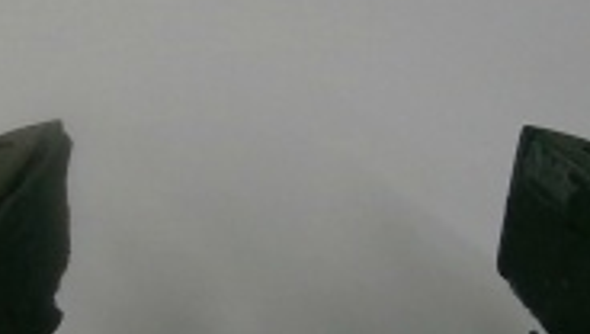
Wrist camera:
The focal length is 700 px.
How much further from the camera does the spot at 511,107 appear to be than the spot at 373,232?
2.7 centimetres
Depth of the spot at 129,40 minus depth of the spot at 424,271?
3.8 centimetres
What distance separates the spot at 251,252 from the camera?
17.0 centimetres
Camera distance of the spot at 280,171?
18.5 centimetres
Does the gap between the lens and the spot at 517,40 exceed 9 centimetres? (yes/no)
Yes
